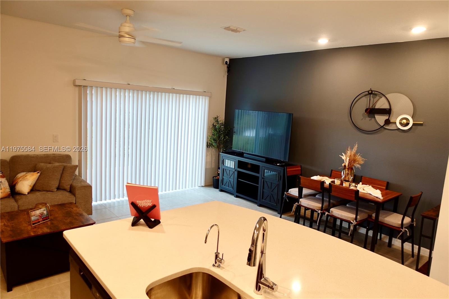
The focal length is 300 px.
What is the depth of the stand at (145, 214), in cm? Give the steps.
Edges: (131, 222), (160, 222)
Real span ≈ 20.5 cm
Apparent span = 160 - 131 = 29 px
Distance = focal length × real span / apparent span = 300 × 20.5 / 29 = 212.1 cm
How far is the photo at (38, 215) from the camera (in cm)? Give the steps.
Edges: (30, 218), (49, 212)
Real span ≈ 20.4 cm
Apparent span = √((49 - 30)² + (218 - 212)²) = 20 px
Distance = focal length × real span / apparent span = 300 × 20.4 / 20 = 306.0 cm
